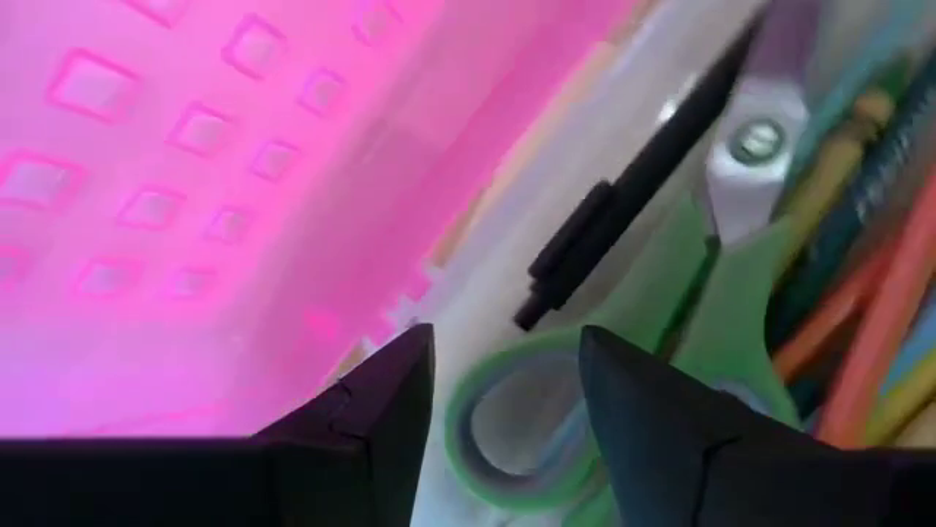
How much farther forward along the approach axis is the green-handled scissors than the fingertips?
Answer:
1.2 centimetres
how far should the hand go to the side and up or down to be in front of the green-handled scissors
Answer:
Right by 4.3 centimetres; up by 1.7 centimetres
